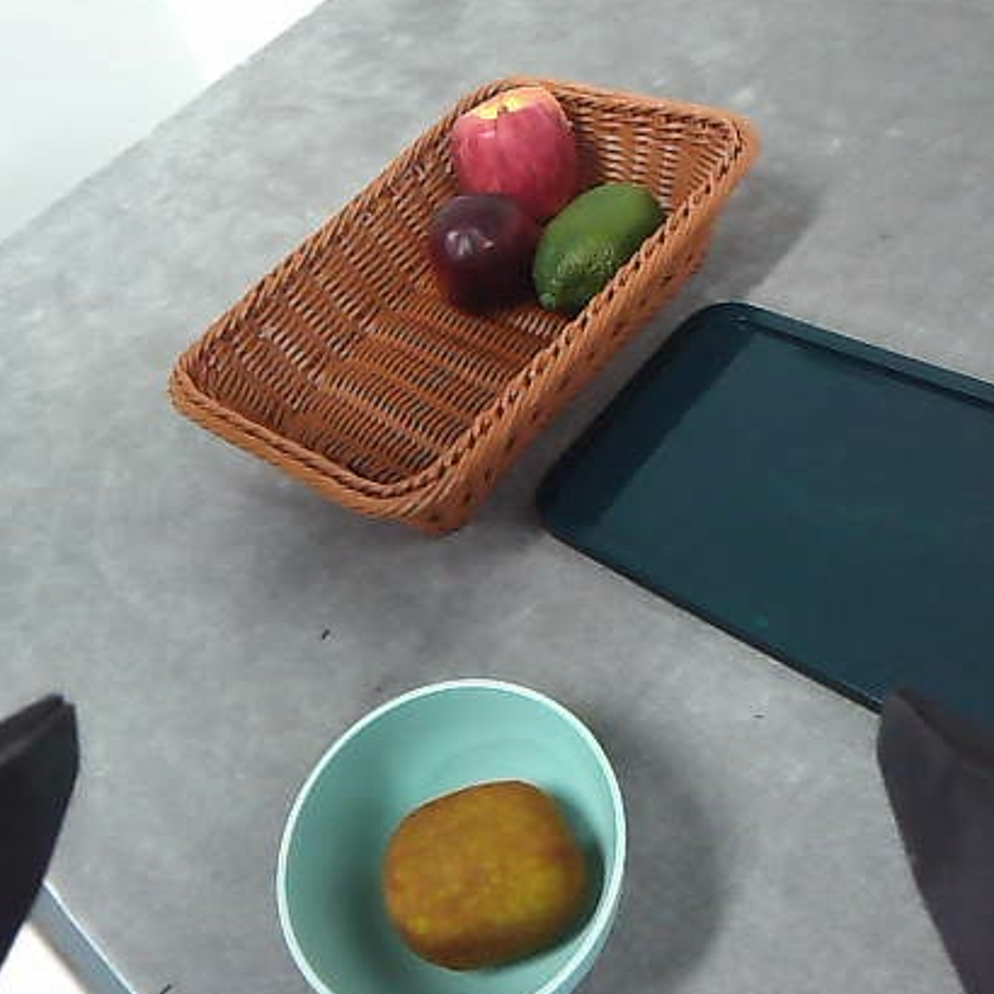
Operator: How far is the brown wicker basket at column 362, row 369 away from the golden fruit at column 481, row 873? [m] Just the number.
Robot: 0.309
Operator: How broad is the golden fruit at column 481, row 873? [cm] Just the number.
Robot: 6.8
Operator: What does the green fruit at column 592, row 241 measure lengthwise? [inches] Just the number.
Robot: 3.0
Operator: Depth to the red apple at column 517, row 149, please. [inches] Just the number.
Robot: 23.3
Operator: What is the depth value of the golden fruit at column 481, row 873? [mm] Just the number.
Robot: 371
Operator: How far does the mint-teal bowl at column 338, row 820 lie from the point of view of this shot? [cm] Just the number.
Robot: 40.4
